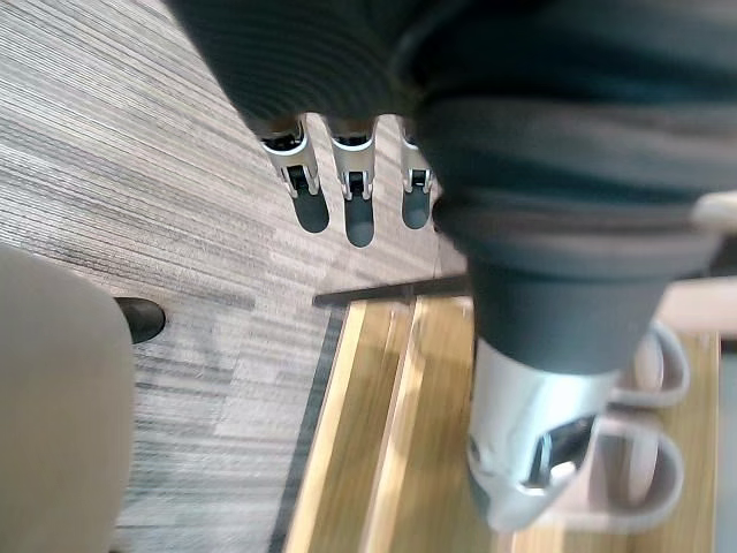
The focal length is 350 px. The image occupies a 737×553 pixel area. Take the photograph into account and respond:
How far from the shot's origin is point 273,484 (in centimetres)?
57.1

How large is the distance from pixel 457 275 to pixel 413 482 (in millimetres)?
231

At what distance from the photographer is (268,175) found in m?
0.60

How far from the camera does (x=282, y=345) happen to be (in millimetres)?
593

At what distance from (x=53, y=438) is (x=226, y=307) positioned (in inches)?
15.56

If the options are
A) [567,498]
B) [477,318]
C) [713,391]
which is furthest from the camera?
[713,391]

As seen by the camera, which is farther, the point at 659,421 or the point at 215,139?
the point at 215,139

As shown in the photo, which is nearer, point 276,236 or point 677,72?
point 677,72

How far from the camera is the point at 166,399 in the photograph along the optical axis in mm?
493

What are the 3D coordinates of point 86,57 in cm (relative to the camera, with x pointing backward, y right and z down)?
(-46.8, -40.0, -31.3)

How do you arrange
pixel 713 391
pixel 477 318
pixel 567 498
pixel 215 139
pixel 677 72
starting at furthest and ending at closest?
pixel 215 139, pixel 713 391, pixel 567 498, pixel 477 318, pixel 677 72

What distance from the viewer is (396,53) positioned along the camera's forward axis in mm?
51

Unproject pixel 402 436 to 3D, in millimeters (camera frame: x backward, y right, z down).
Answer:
(-389, 26, 168)

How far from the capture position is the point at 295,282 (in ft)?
2.01

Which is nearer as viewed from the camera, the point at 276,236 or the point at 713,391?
the point at 713,391

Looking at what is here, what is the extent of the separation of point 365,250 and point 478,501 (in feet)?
2.07

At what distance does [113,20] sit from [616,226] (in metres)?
0.71

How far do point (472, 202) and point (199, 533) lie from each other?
65.3 centimetres

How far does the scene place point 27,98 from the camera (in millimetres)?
431

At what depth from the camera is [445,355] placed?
396 millimetres

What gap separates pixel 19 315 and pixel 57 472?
76mm

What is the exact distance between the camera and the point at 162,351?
495 millimetres

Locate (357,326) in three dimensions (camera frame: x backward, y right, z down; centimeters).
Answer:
(-55.9, -3.5, 6.5)
